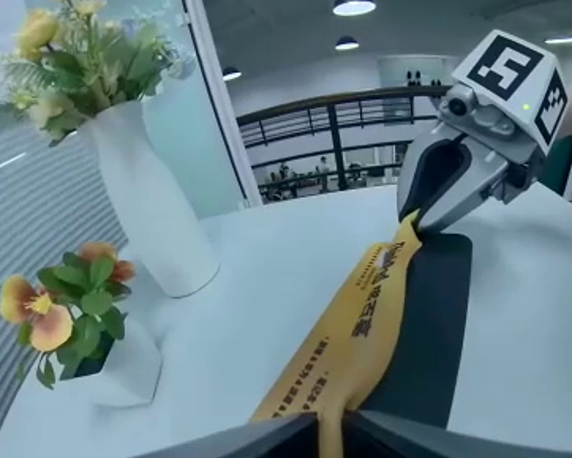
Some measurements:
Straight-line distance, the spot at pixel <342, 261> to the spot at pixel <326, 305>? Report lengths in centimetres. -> 7.4 cm
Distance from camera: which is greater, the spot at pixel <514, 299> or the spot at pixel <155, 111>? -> the spot at pixel <155, 111>
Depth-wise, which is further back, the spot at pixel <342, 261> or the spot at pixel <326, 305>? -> the spot at pixel <342, 261>
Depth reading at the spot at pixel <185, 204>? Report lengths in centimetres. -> 30.7 cm
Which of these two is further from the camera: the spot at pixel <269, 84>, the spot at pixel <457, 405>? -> the spot at pixel <269, 84>
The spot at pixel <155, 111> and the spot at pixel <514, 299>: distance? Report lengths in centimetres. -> 197.6 cm
